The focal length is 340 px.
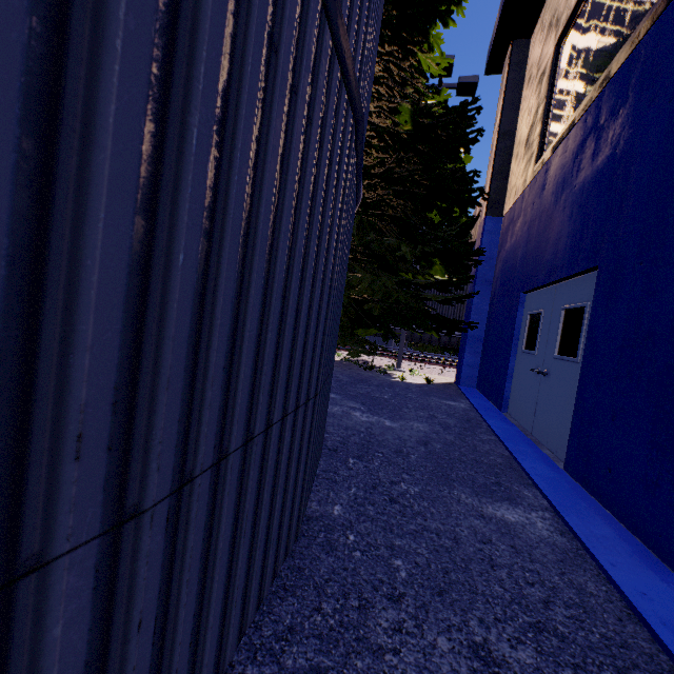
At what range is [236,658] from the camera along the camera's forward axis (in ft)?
4.67

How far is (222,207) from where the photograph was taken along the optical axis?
2.96 feet

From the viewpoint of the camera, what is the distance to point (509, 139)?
965cm

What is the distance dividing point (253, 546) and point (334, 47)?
7.52 feet

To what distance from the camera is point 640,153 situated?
3.48 m

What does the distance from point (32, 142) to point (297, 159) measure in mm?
987

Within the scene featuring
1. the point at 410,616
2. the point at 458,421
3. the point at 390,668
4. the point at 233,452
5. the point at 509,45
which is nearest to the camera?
the point at 233,452

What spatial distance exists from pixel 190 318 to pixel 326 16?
1457mm

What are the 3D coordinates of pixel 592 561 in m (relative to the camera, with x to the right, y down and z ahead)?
(1.85, 1.62, 2.44)

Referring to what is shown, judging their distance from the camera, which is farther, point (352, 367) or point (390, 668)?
point (352, 367)

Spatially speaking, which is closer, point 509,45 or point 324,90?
point 324,90

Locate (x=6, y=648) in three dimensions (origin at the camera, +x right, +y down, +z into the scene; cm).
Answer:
(-55, 52, 56)

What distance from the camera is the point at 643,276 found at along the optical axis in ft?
10.3

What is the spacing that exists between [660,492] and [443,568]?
1860 millimetres

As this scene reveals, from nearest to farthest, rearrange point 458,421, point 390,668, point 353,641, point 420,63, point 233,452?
point 233,452 < point 390,668 < point 353,641 < point 458,421 < point 420,63

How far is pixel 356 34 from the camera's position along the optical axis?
1887 mm

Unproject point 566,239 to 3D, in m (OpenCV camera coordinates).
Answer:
(3.42, -1.46, 5.04)

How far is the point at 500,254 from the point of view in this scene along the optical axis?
30.5 feet

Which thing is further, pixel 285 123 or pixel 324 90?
pixel 324 90

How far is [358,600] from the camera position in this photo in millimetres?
1810

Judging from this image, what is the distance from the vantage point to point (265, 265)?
120 centimetres

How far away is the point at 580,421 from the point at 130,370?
182 inches

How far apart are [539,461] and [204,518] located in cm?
453
